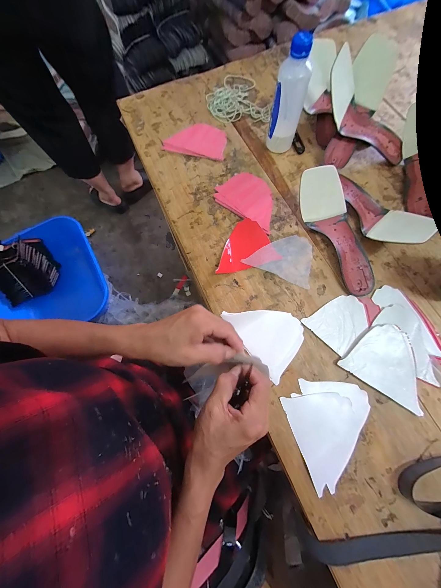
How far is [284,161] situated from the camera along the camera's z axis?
19.57 inches

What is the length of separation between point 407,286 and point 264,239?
27.8 cm

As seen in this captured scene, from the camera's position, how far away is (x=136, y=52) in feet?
3.926

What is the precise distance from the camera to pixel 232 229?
439 mm

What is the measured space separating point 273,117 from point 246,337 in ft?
1.466

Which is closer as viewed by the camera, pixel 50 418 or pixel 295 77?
pixel 50 418

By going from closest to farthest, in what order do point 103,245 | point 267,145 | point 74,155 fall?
point 267,145 < point 74,155 < point 103,245

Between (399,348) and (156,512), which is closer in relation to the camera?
(156,512)

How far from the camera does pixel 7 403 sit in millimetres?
135

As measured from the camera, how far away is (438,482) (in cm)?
31.3

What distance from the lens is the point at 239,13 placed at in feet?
3.974

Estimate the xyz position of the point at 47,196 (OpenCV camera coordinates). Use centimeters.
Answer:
(-103.0, -58.1, 128.0)

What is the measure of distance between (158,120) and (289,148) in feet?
1.073

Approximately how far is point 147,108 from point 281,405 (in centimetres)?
72.5

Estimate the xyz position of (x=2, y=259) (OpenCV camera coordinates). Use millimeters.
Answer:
(-978, -157, 963)

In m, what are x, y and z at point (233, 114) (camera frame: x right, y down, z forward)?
(0.032, -0.446, 0.533)

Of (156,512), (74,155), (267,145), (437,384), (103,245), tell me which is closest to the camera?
(156,512)

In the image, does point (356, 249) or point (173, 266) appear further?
point (173, 266)

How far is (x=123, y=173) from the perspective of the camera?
3.616 ft

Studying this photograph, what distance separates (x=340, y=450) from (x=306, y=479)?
0.216 ft

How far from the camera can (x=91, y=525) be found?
0.475 feet

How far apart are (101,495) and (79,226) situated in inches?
46.85

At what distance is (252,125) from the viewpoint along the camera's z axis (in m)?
0.526
